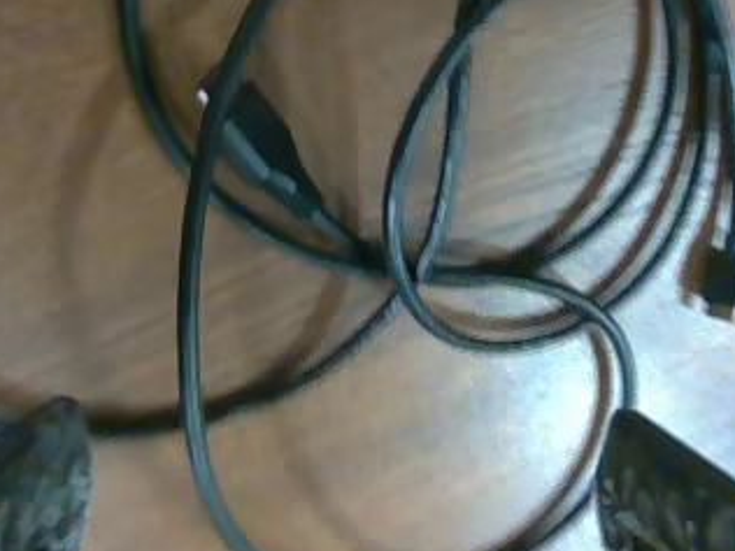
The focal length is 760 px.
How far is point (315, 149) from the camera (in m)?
0.235
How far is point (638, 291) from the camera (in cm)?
28.2
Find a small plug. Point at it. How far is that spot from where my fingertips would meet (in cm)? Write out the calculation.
Where the fingertips would meet: pixel (352, 445), depth: about 9.5 cm
Small plug: pixel (261, 154), depth: about 22.7 cm
Ahead = object depth - fingertip depth = 22.7 - 9.5 = 13.2 cm
Right of the fingertips: about -2.8 cm
Down from the fingertips: about -4.1 cm
Distance = sqrt(ahead^2 + right^2 + down^2) = sqrt(13.2^2 + (-2.8)^2 + (-4.1)^2) = 14.1 cm
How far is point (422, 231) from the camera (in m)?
0.252
